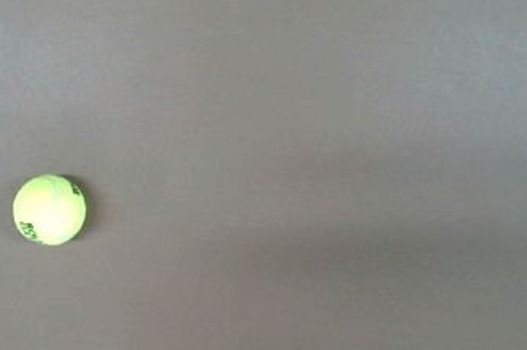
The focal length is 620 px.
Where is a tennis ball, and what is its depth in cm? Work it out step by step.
Position in the image: (50, 206)
Edges: (13, 209), (84, 209)
Size in the image = 84 − 13 = 71 px
Actual size ≈ 6.7 cm
Depth = focal length × actual size / size in the image = 620 × 6.7 / 71 = 58.5 cm
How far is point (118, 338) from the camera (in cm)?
64.8
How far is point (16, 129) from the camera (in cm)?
61.7
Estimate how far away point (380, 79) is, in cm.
60.8
